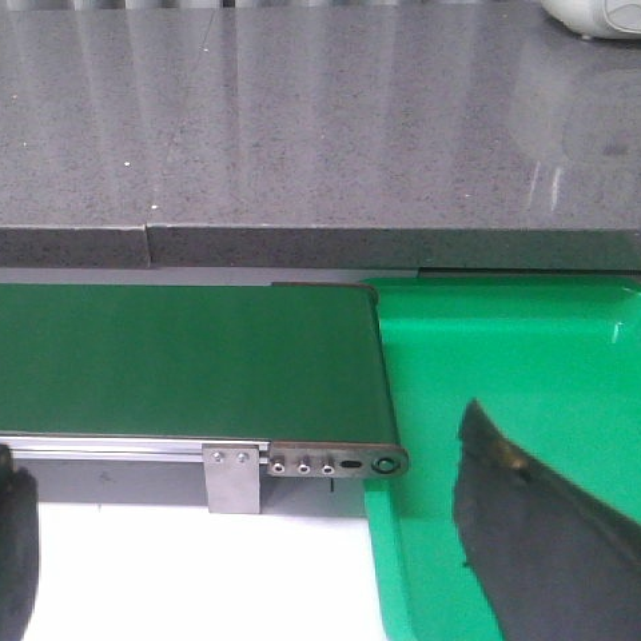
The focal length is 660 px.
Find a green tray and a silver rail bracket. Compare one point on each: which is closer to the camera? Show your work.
Green tray: pixel (556, 354), depth: about 53.1 cm
Silver rail bracket: pixel (233, 464), depth: about 39.5 cm
Compare the depths: 39.5 < 53.1
Answer: silver rail bracket
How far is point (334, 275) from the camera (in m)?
0.548
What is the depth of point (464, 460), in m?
0.112
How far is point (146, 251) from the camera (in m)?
0.540
